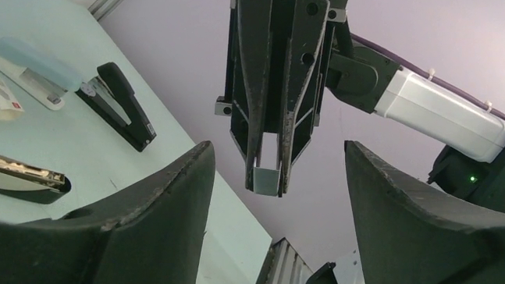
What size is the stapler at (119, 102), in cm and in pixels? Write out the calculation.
Actual size ≈ 13.4 cm
Endpoints: (94, 77), (154, 137)
Size in the image = sqrt((154 - 94)^2 + (137 - 77)^2) = 85 px
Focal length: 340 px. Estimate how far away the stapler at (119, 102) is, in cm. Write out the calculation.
Distance from the camera = focal length * actual size / size in the image = 340 * 13.4 / 85 = 53.6 cm
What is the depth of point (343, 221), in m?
0.802
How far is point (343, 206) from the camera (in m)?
0.800
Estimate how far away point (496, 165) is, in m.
0.393
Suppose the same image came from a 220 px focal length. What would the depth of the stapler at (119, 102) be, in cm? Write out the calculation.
Distance from the camera = focal length * actual size / size in the image = 220 * 13.4 / 85 = 34.7 cm
